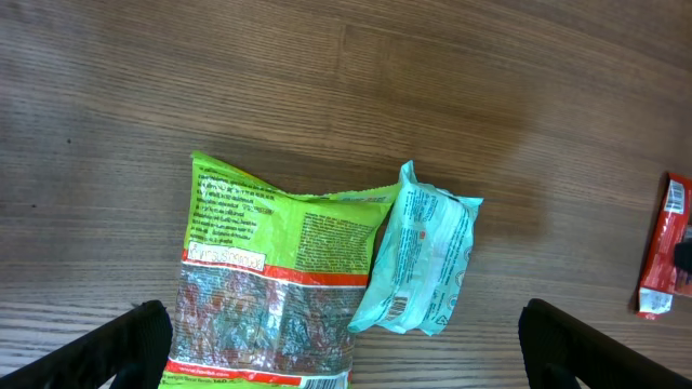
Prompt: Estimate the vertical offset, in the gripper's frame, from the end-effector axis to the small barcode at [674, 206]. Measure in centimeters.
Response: down by 9.8

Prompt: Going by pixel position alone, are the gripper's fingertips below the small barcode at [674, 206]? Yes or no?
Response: yes

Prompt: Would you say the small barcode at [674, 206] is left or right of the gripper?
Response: right

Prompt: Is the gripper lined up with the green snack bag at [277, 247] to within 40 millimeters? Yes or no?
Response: no

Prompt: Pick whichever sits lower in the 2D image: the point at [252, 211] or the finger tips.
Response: the finger tips

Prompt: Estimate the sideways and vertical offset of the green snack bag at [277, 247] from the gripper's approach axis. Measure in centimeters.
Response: left by 4.5, down by 5.9

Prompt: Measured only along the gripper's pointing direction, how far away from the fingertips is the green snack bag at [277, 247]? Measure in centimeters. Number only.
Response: 12.0

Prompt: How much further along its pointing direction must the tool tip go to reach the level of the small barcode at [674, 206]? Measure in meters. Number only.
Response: 0.251

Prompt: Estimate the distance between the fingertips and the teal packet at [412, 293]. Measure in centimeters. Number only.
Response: 16.3

